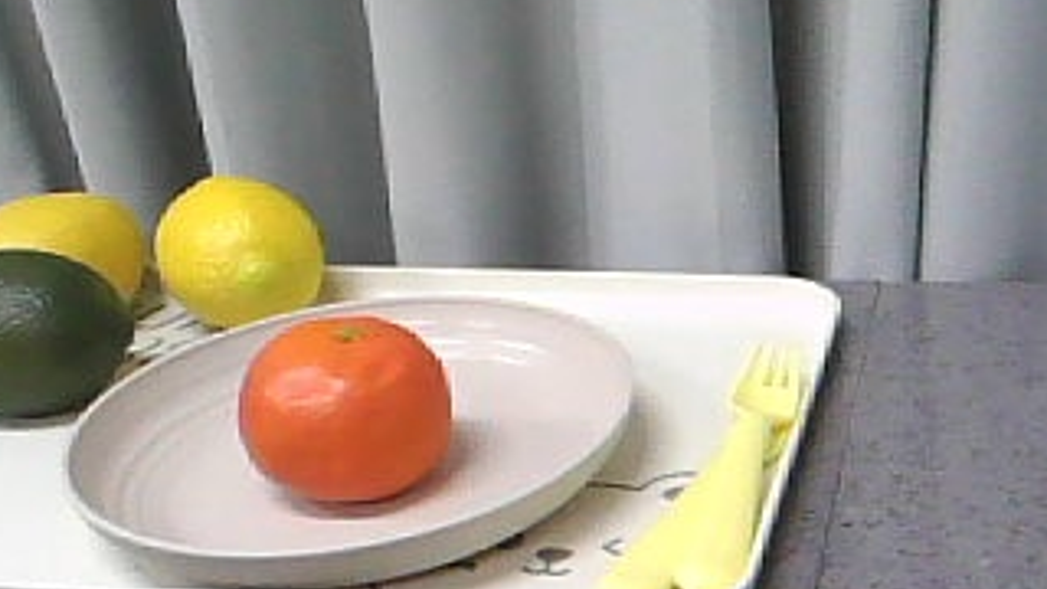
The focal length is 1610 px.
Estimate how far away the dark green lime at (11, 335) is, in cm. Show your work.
Actual span ~ 6.4 cm
Opposite edges: (11, 250), (11, 417)
Span in pixels = 417 - 250 = 167 px
Depth = focal length * actual span / span in pixels = 1610 * 6.4 / 167 = 61.7 cm
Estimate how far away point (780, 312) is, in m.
0.681
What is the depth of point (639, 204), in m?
0.737
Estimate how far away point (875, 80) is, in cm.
68.5
